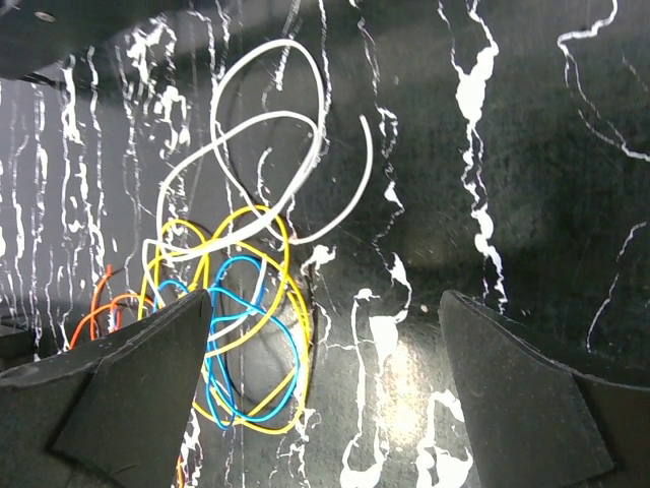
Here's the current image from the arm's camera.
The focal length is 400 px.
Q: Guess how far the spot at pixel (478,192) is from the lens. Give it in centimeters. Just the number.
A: 15.5
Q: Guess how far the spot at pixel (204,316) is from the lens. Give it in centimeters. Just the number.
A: 14.2
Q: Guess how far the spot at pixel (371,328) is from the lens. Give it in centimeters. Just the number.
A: 18.2
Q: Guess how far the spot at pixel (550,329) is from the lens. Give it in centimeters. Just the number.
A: 14.3
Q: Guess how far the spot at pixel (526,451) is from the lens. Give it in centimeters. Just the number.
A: 8.5
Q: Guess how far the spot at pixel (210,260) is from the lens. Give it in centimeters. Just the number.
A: 23.6
